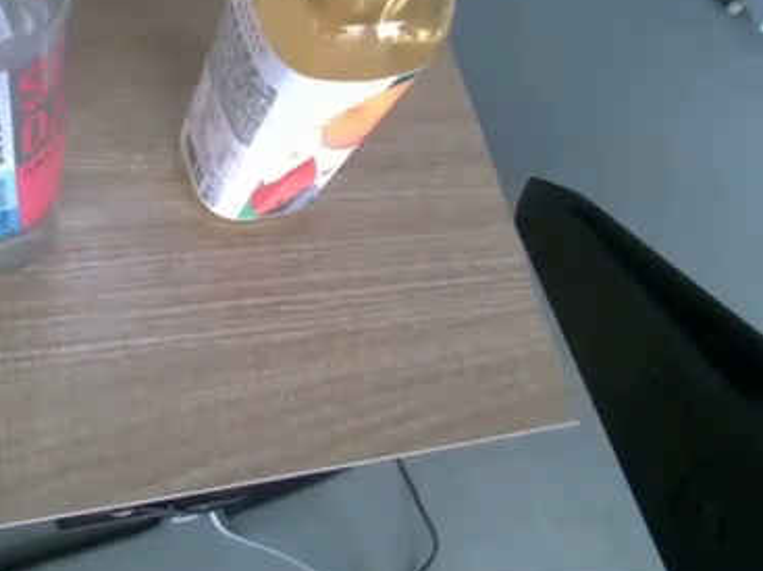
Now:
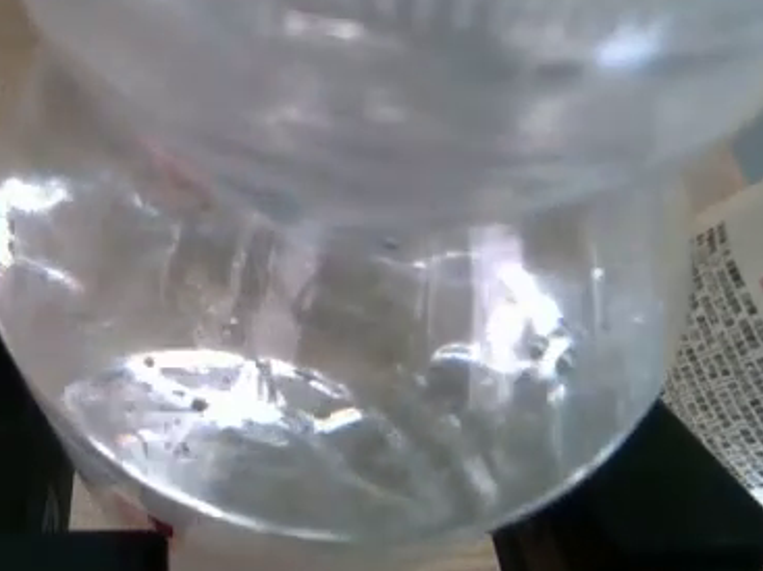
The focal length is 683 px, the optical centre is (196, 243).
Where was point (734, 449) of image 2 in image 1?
[248, 105]
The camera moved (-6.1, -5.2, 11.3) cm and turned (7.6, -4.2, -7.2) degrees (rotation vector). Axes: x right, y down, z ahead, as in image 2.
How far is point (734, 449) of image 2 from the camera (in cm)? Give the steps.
In image 1: (248, 105)
Lens distortion: small
With the camera's turn undone = (248, 105) rotated by (-7.6, 4.2, 7.2) degrees = (309, 207)
Parallax in x = 309 − 734 = -425 px
Pixels from centre = 309 − 196 = 113 px
Depth = (focal length × move right − pixels from centre × move ahead) ÷ parallax = (683 × (-6.1) − 113 × 11.3) ÷ (-425) = (-4166.3 − 1276.9) ÷ (-425) = -5443.2 ÷ (-425) = 12.8 cm
